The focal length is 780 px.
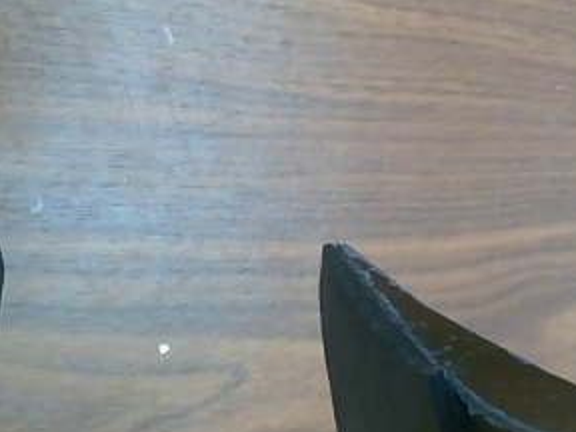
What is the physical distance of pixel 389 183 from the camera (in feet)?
0.961

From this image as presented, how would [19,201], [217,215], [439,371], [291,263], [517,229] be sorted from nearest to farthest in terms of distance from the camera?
[439,371], [19,201], [217,215], [291,263], [517,229]

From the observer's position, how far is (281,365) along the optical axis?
291 millimetres

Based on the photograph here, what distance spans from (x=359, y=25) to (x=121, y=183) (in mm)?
98

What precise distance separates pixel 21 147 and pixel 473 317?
20.0cm

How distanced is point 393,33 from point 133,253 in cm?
11.9

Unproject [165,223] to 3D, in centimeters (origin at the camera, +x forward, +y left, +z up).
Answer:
(25.0, 4.0, -0.2)

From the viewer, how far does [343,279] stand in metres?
0.130

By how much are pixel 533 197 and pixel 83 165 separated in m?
0.192

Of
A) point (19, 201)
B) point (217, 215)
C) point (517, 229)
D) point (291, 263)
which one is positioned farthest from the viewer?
point (517, 229)

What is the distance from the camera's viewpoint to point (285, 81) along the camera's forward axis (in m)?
0.258

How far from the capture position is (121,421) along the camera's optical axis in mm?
263

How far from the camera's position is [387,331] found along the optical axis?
4.08 inches

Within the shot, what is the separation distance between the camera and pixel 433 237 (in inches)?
12.27

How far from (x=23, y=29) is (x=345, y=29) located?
0.110m

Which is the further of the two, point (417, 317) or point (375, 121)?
point (375, 121)

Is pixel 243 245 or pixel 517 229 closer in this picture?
pixel 243 245

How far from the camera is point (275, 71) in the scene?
0.838 ft

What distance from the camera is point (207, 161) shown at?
0.826ft

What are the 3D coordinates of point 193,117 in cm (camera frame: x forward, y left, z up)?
(24.5, 3.0, 3.2)

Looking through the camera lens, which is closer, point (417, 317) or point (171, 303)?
point (417, 317)

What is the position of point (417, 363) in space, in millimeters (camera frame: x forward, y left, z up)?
(93, -14, -16)

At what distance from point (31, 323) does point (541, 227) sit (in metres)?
0.214
